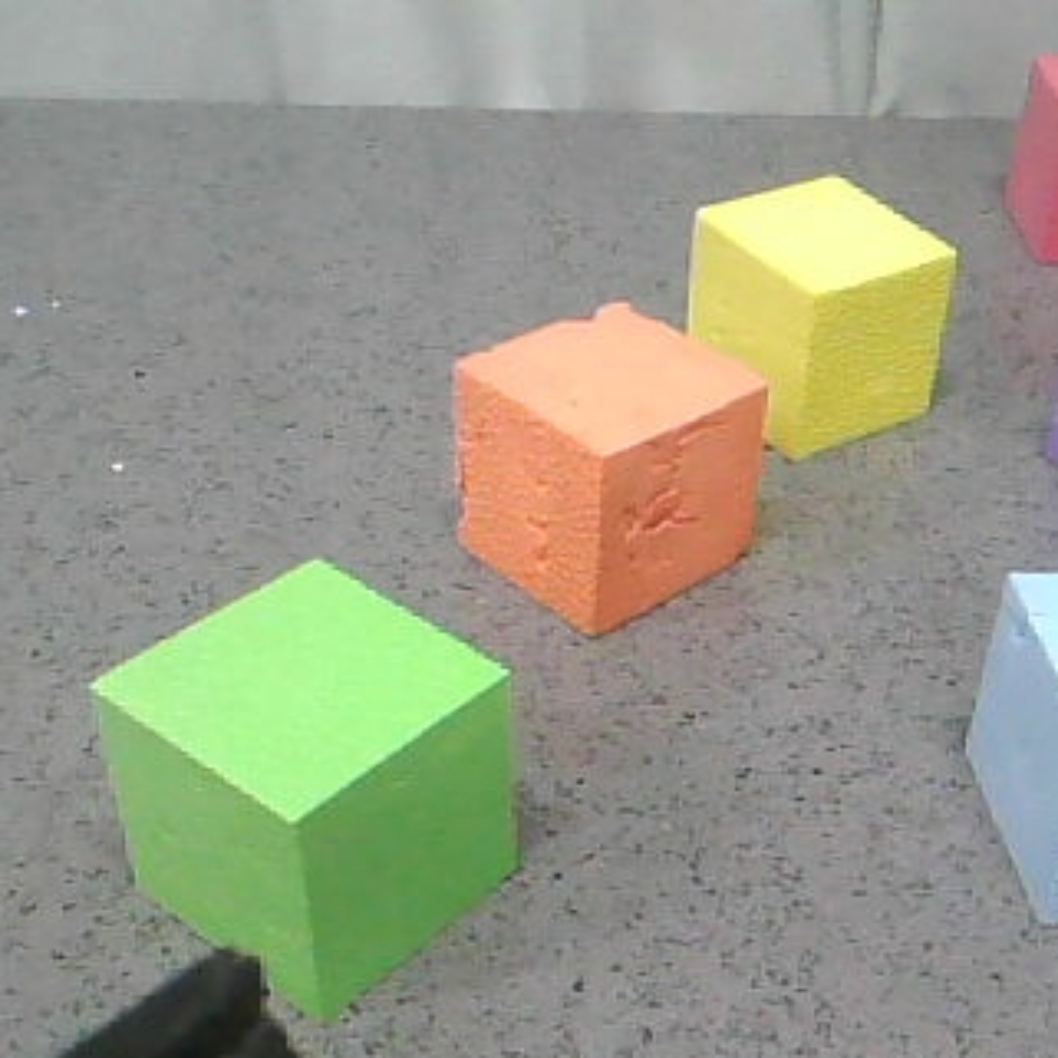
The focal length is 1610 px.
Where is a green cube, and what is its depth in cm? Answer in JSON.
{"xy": [311, 743], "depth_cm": 32.1}
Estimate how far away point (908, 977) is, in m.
0.369
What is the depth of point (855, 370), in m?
0.518
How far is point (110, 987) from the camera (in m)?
0.348
